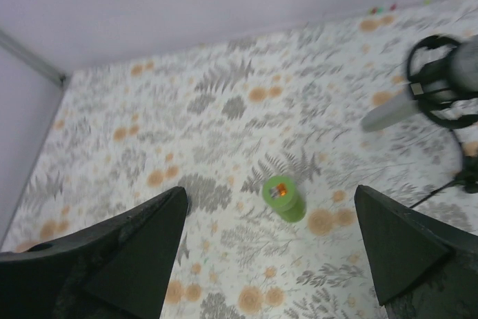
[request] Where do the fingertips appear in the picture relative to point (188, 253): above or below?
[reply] Above.
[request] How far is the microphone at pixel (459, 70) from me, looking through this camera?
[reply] 25.7 cm.
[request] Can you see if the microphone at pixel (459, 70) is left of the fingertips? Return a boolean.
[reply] False
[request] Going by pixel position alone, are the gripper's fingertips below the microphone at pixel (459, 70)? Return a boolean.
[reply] True.
